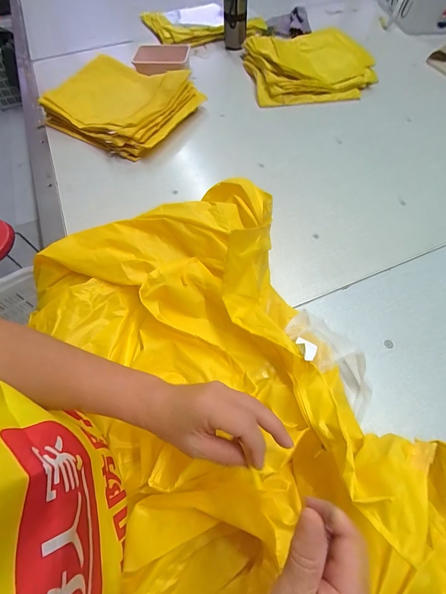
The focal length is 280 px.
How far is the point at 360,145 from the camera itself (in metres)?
0.71

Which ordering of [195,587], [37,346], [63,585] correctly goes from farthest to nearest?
[195,587], [37,346], [63,585]

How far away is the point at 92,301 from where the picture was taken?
1.466 ft

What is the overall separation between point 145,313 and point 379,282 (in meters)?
0.43

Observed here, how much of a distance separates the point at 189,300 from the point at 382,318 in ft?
1.08

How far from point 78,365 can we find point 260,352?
25.0 centimetres

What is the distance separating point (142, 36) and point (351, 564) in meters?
1.53

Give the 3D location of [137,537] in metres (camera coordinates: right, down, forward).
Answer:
(-0.097, 0.272, 0.313)

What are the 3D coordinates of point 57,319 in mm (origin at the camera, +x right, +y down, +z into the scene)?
(-258, 35, 432)

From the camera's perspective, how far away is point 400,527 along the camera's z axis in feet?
0.76

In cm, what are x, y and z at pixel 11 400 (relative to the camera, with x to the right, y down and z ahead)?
(-16.8, 8.2, 21.9)

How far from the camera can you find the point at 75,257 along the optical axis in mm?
462

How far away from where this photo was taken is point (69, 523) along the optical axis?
19.3cm

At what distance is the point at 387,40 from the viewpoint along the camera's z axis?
1019 millimetres

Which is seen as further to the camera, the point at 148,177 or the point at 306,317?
the point at 148,177

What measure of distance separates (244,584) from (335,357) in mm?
272

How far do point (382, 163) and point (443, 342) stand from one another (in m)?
0.47

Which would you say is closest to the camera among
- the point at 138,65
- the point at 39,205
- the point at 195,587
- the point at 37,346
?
the point at 37,346

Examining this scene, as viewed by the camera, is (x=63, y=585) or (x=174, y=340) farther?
(x=174, y=340)

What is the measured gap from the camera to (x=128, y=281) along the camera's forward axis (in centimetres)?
45.7

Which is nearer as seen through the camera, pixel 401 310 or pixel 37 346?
pixel 37 346

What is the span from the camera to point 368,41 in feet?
3.35

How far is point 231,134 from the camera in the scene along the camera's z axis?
73.7cm
